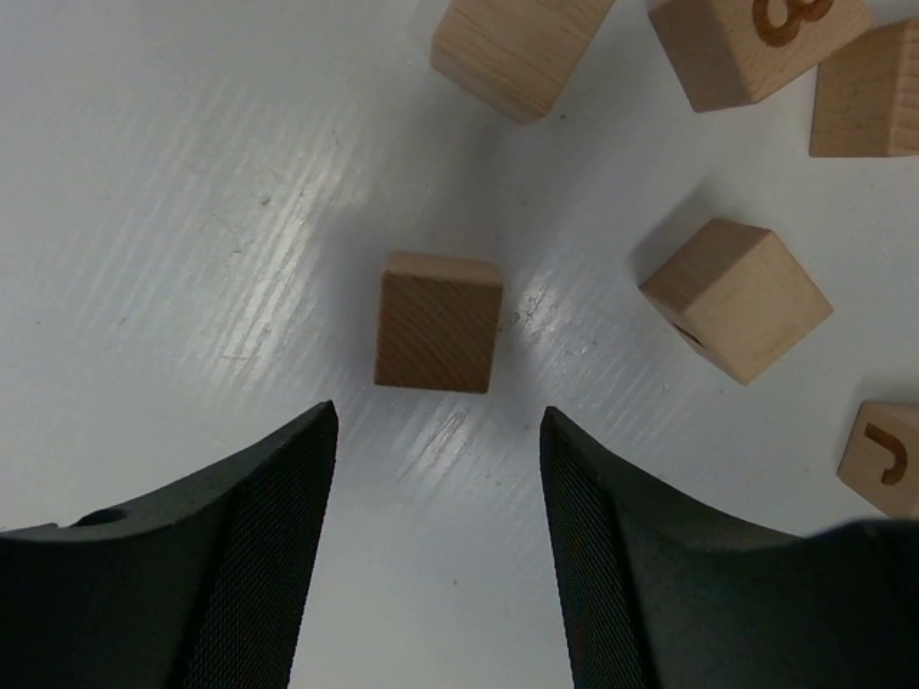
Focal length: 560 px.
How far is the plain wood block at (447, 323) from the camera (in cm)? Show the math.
Physical size ≈ 2.9 cm
Endpoints: (379, 317), (497, 328)
Size in the image = √((497 - 379)² + (328 - 317)²) = 119 px
Depth = focal length × physical size / size in the image = 560 × 2.9 / 119 = 13.6 cm
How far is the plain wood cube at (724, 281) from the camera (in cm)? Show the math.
Physical size ≈ 3.9 cm
Endpoints: (689, 242), (786, 349)
Size in the image = √((786 - 689)² + (349 - 242)²) = 144 px
Depth = focal length × physical size / size in the image = 560 × 3.9 / 144 = 15.2 cm
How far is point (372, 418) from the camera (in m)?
0.177
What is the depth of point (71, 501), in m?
0.180
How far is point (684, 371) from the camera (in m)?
0.178
